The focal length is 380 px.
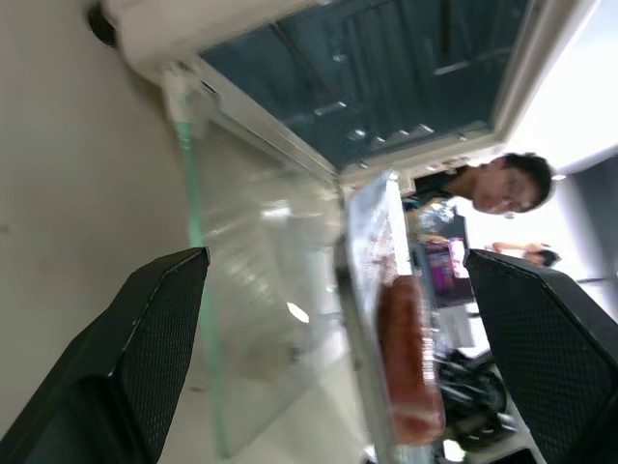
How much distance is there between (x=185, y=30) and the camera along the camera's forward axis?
0.139 m

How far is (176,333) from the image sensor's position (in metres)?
0.077

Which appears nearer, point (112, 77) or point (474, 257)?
point (474, 257)

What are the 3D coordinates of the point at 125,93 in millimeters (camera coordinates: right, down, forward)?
(-76, -58, 156)

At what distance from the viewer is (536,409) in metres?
0.070

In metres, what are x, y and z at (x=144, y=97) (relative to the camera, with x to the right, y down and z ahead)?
(-0.071, -0.059, 0.163)

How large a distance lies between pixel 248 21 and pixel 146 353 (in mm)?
121

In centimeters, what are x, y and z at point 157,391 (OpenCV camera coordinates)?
(-2.7, 2.9, 6.8)

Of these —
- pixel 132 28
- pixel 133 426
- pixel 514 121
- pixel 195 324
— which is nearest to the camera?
pixel 133 426

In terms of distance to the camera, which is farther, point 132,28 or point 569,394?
point 132,28

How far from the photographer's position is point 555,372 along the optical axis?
65mm

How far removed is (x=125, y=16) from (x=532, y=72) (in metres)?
0.252

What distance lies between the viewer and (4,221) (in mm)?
110

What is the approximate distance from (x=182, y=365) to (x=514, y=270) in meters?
0.073

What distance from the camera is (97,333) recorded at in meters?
0.061

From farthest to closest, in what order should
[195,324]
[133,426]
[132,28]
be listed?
[132,28], [195,324], [133,426]

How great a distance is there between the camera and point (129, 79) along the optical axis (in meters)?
0.159

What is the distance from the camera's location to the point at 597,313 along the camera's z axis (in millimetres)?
64

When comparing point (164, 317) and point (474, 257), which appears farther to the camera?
point (474, 257)

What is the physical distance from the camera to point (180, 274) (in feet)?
0.264

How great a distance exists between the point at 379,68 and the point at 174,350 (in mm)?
336
